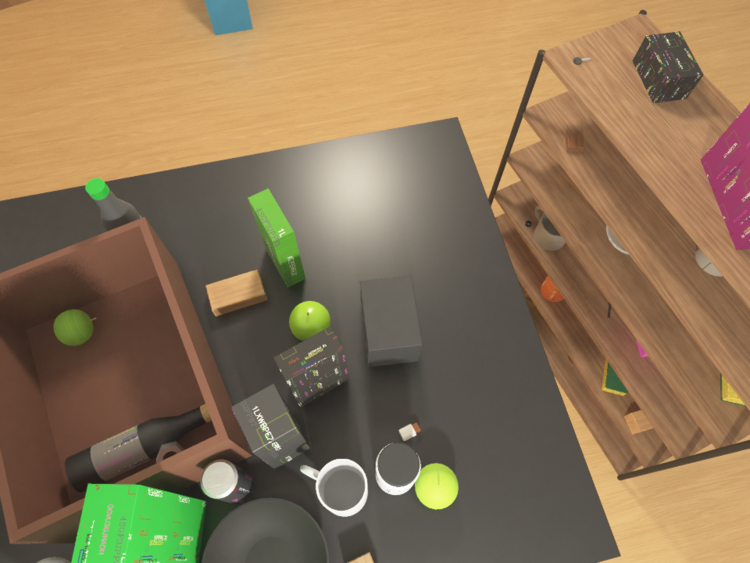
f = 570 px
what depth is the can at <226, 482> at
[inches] approx. 31.7 inches
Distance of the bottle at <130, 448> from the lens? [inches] approx. 35.2 inches
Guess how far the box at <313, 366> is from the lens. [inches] approx. 32.8 inches
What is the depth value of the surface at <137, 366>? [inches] approx. 39.7 inches
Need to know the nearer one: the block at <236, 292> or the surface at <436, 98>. the block at <236, 292>
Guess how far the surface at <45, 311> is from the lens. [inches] approx. 40.0 inches
